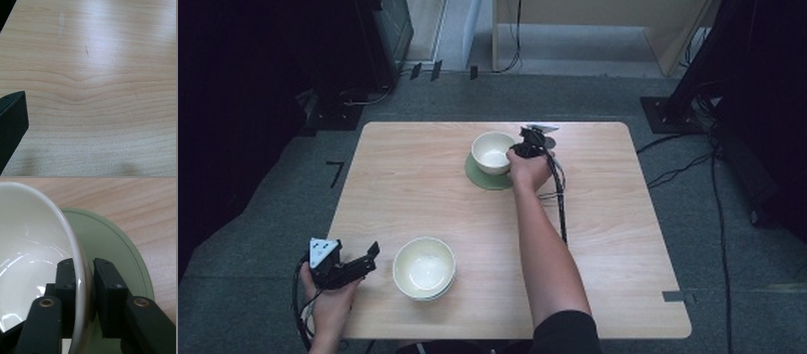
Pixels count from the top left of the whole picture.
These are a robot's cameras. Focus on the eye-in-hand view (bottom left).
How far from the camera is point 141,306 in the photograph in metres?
0.069

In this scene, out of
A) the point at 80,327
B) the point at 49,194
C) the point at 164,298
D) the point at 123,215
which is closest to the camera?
the point at 80,327

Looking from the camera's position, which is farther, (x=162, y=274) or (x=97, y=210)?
(x=97, y=210)

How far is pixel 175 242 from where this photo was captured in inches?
4.78

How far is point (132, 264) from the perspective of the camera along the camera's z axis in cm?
12.3

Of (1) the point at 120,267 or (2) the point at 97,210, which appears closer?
(1) the point at 120,267

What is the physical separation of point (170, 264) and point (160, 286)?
1.5 centimetres

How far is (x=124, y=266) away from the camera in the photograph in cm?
12.5

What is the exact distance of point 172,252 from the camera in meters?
0.121

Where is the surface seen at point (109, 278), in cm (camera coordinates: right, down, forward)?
(0.9, 0.5, 8.0)

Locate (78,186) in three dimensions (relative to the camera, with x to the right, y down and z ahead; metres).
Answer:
(-0.008, -0.068, 0.157)

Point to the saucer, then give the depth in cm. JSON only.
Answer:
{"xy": [114, 241], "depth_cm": 13.1}

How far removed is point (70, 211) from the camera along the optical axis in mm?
149

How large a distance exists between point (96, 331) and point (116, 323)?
4.5 cm

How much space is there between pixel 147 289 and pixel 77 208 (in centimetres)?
8.1

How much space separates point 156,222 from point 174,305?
0.180ft

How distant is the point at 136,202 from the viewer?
0.136 meters

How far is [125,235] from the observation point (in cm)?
13.0
